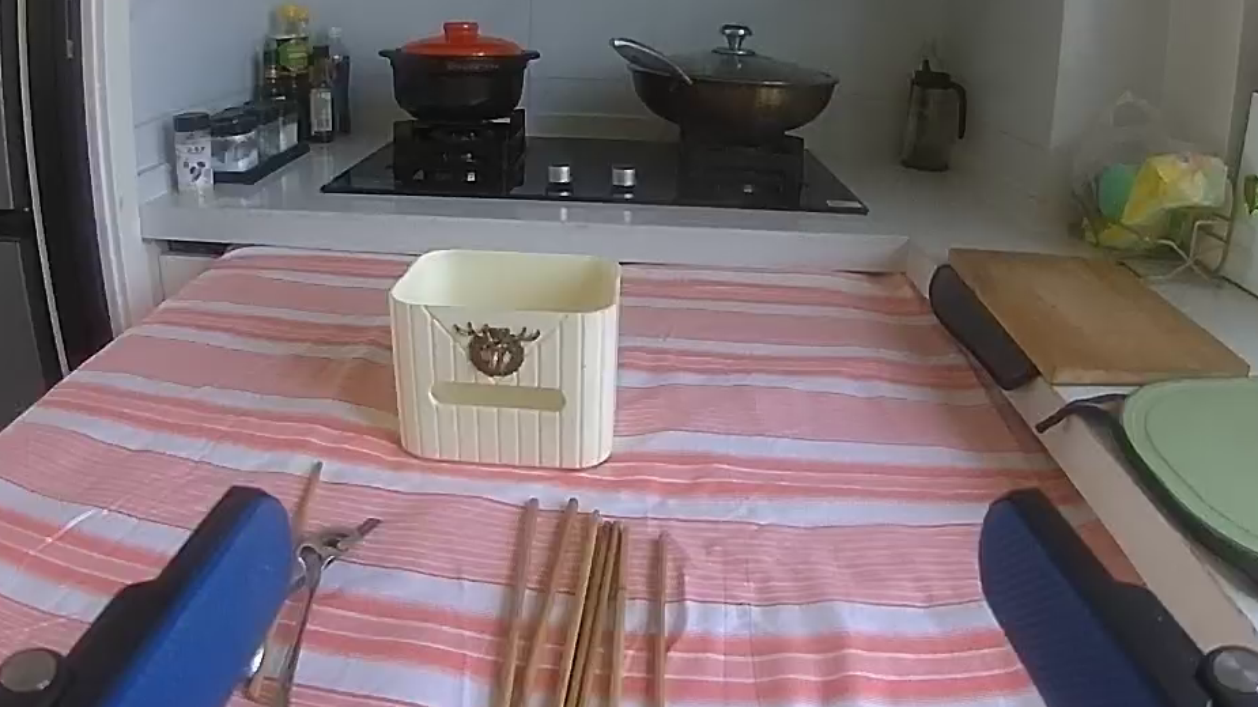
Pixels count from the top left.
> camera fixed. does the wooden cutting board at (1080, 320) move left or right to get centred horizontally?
left
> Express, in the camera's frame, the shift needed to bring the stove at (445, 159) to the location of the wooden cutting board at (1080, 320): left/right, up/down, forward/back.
right by 27.8 in / down by 7.9 in / back by 21.0 in
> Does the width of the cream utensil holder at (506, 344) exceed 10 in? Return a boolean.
false
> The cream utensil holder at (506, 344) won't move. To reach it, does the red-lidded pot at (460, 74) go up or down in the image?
down
